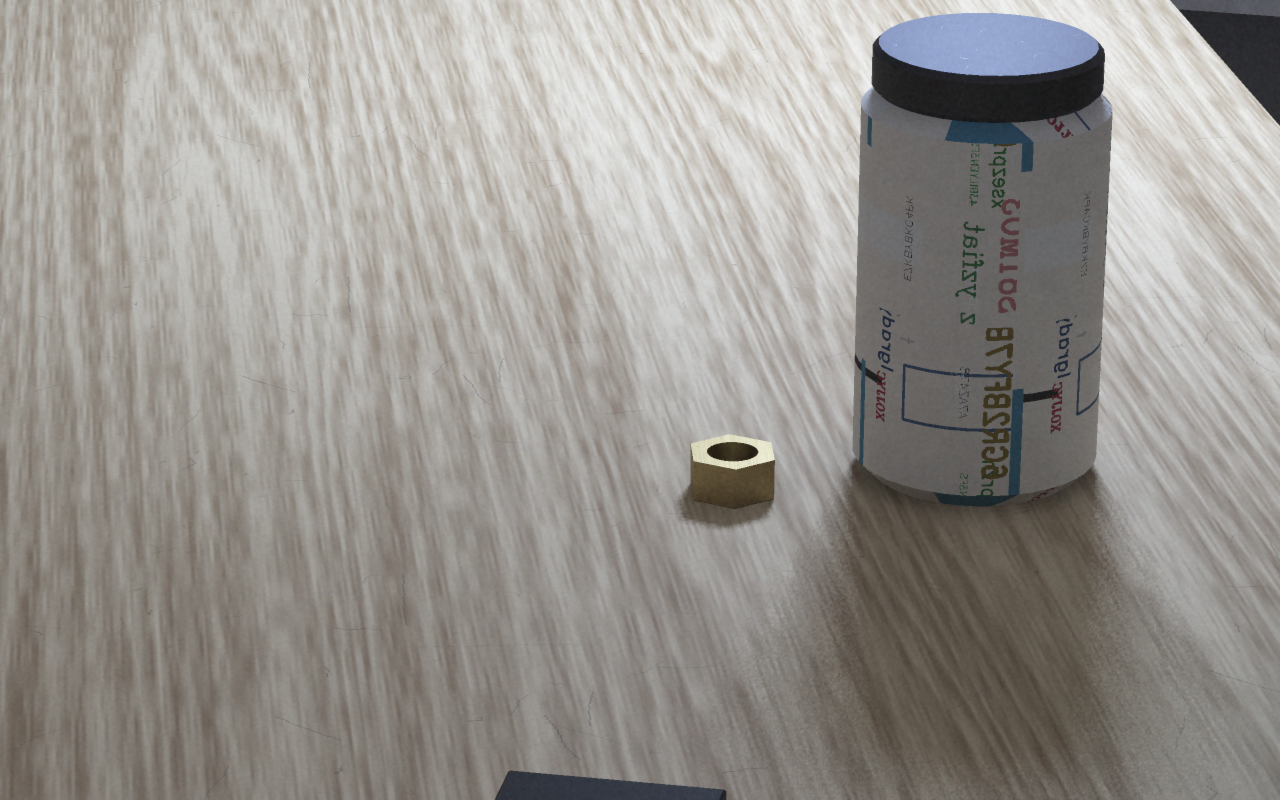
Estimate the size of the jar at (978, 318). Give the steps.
Physical size ≈ 15.6 cm
Endpoints: (971, 505), (990, 13)
Size in the image = √((990 - 971)² + (505 - 13)²) = 492 px
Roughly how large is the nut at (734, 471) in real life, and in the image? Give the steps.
Physical size ≈ 2.6 cm
Endpoints: (690, 471), (774, 471)
Size in the image = 774 - 690 = 84 px
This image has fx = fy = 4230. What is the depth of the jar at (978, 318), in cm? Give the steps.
Distance = focal length · physical size / size in the image = 4230 · 15.6 / 492 = 134.1 cm
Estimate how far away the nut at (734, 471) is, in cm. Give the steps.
Distance = focal length · physical size / size in the image = 4230 · 2.6 / 84 = 130.9 cm
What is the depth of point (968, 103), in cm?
128.1
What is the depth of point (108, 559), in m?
1.290
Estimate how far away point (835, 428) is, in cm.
139.3
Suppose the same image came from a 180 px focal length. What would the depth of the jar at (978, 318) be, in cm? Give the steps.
Distance = focal length · physical size / size in the image = 180 · 15.6 / 492 = 5.7 cm
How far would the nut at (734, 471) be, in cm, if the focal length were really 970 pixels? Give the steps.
Distance = focal length · physical size / size in the image = 970 · 2.6 / 84 = 30.0 cm
